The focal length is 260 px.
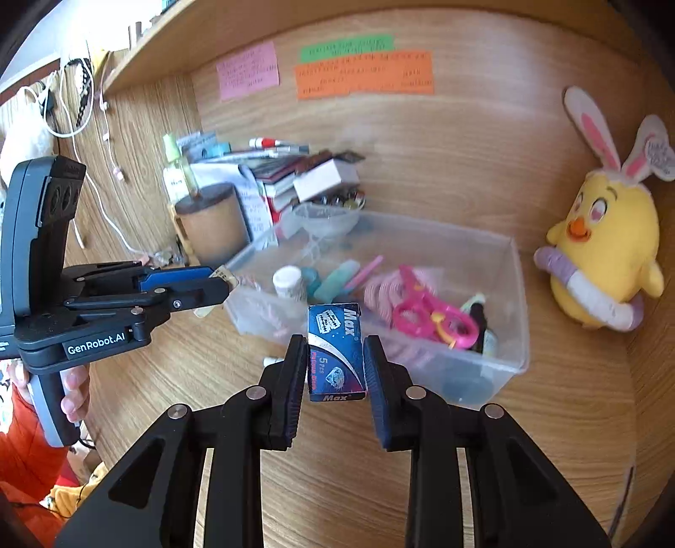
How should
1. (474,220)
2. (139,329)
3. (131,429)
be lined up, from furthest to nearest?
(474,220)
(131,429)
(139,329)

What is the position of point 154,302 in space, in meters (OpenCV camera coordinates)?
(-0.096, 0.012, 0.117)

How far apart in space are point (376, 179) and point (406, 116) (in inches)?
4.34

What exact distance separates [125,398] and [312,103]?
47.3 cm

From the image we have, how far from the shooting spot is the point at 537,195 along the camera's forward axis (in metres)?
0.26

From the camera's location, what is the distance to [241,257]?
0.24 meters

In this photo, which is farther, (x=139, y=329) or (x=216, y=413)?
(x=139, y=329)

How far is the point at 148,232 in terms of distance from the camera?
41.4cm

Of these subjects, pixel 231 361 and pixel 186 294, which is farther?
pixel 231 361

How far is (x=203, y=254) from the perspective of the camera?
0.34 meters

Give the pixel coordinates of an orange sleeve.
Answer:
(25, 460)

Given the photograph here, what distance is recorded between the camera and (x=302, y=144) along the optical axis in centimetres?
38.9

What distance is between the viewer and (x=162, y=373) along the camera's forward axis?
0.23m

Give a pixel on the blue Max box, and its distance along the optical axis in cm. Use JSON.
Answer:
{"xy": [336, 352], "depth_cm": 11.9}

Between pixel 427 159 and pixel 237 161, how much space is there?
259 mm

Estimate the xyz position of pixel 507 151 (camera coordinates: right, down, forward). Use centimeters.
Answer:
(22.6, -16.6, 25.0)

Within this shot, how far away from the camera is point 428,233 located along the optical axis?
263 millimetres

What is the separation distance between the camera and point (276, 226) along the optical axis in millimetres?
281

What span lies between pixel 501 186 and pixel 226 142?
0.50 metres
